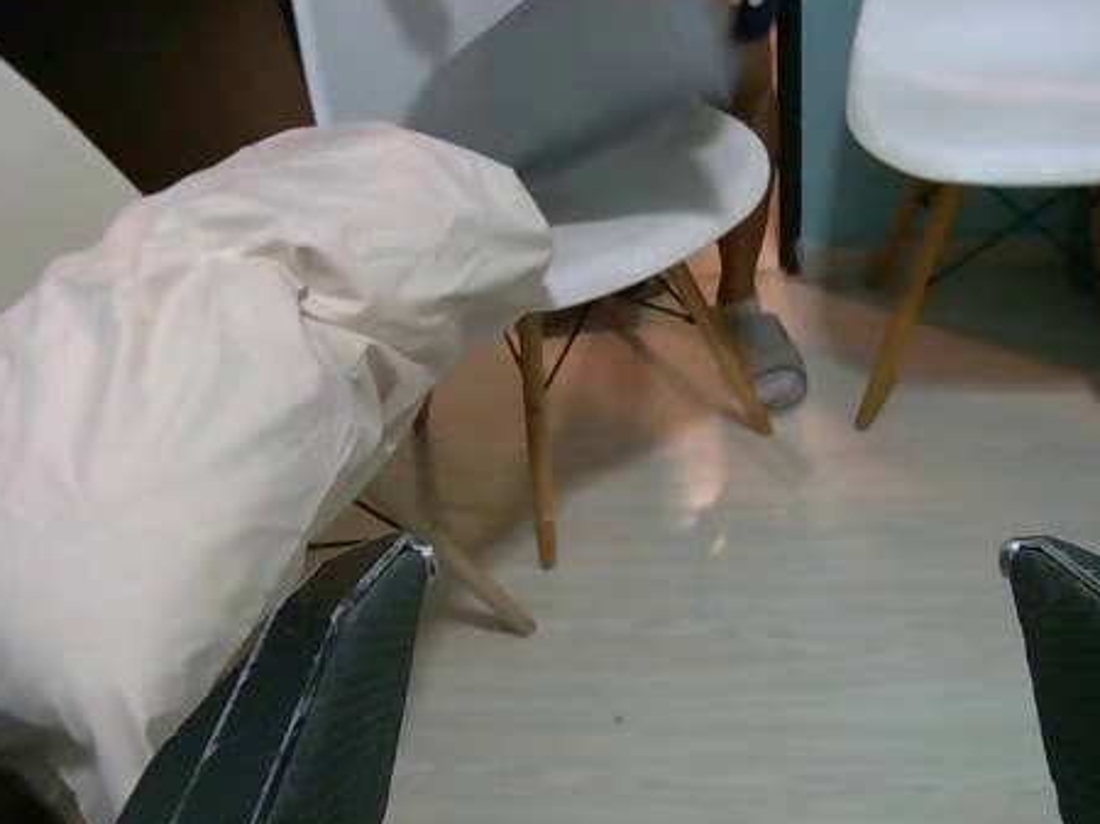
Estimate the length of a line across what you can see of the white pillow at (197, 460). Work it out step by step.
True size ≈ 26.0 cm
Opposite edges: (12, 308), (300, 546)
Size in pixels = sqrt((300 - 12)^2 + (546 - 308)^2) = 374 px
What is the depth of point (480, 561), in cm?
117.3
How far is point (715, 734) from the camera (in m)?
0.982
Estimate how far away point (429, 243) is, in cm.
77.2
